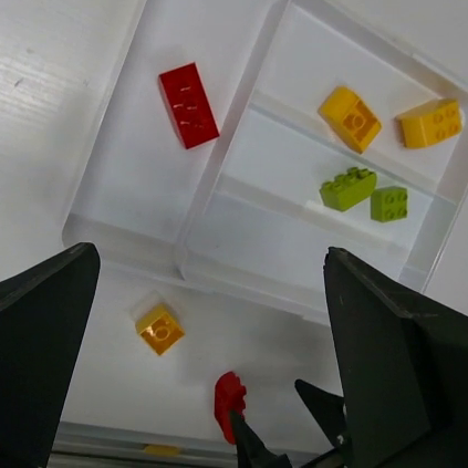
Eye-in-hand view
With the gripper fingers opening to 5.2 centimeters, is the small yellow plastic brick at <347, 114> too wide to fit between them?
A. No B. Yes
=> A
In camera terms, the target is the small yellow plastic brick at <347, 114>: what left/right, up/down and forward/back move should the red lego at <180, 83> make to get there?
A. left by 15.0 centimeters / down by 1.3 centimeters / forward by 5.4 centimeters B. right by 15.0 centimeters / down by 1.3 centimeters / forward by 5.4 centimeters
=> B
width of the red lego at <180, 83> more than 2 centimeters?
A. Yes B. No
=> A
